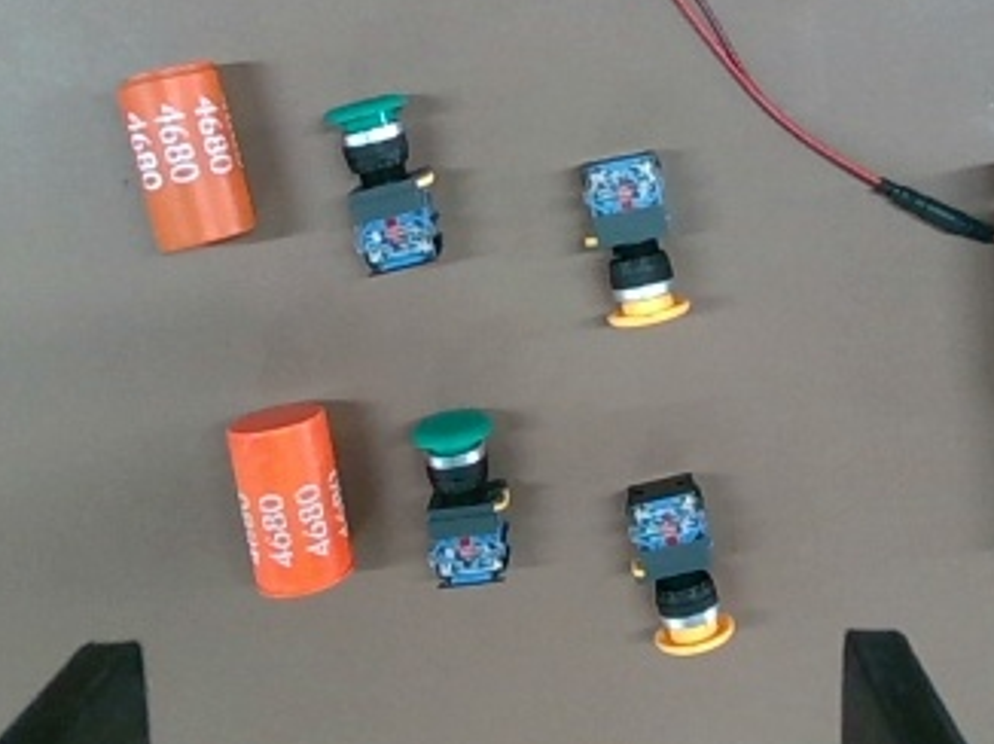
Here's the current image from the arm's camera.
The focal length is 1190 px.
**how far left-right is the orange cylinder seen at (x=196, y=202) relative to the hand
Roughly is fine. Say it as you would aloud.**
Left: sixteen centimetres

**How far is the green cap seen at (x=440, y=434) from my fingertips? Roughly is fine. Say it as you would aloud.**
Thirty-nine centimetres

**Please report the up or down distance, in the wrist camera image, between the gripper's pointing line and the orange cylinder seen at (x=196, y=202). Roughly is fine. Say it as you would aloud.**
Up: four centimetres

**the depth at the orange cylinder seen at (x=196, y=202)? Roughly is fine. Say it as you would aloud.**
Fifty-two centimetres

